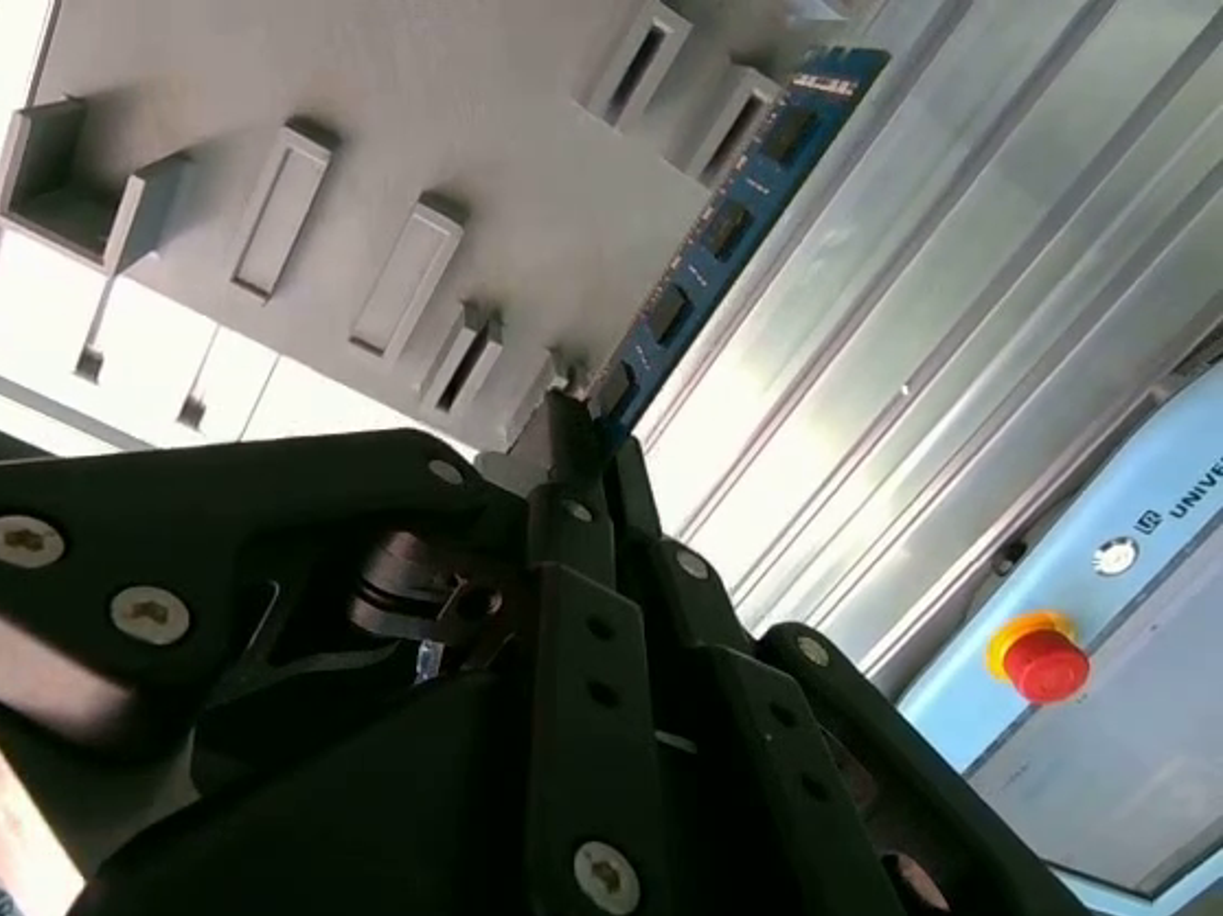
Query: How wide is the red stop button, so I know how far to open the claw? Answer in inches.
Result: Approximately 1.2 inches.
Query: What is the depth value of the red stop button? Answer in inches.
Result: Roughly 13.4 inches from the viewpoint.
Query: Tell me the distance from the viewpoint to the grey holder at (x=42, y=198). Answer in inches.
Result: Approximately 10.5 inches.
